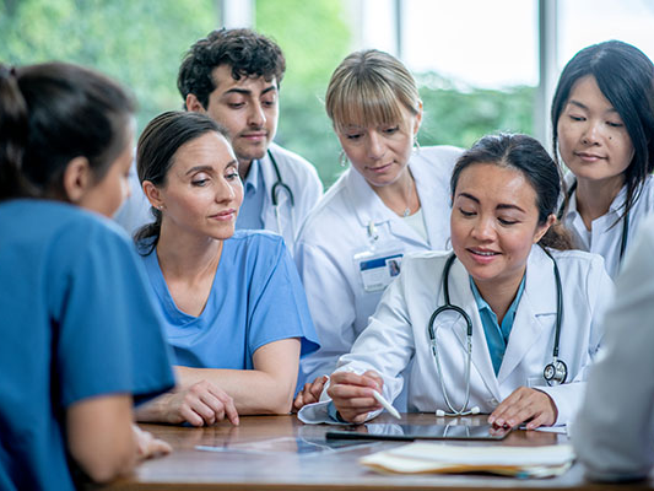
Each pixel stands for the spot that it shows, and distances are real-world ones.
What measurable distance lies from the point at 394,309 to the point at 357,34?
3.59 metres

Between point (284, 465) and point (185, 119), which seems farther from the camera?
point (185, 119)

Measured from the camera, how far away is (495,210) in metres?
1.86

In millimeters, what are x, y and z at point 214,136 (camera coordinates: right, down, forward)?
(-299, -288, 2157)

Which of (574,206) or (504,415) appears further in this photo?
(574,206)

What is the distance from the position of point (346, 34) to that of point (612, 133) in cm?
336

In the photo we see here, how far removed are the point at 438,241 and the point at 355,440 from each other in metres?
1.08

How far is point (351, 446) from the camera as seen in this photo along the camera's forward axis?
4.95 ft

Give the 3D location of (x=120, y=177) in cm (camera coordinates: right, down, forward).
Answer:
(-33, -11, 132)

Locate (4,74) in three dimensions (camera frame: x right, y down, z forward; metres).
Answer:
(-0.49, -0.26, 1.25)

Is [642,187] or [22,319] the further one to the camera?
[642,187]

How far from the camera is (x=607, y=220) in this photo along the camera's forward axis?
231cm

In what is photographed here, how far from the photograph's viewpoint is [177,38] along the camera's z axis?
5078mm

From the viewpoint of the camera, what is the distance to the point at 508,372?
1.88m

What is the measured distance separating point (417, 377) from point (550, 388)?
36 centimetres

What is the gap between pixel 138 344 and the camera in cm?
127

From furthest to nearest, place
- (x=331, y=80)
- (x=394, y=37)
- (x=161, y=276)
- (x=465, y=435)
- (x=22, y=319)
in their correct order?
1. (x=394, y=37)
2. (x=331, y=80)
3. (x=161, y=276)
4. (x=465, y=435)
5. (x=22, y=319)

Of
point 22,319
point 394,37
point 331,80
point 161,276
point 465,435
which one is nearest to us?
point 22,319

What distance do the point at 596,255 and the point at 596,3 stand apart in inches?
102

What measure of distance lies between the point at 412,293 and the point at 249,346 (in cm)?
44

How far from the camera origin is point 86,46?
16.3 feet

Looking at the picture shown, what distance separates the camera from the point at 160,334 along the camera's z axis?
4.23 feet

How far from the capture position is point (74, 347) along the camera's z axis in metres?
1.17
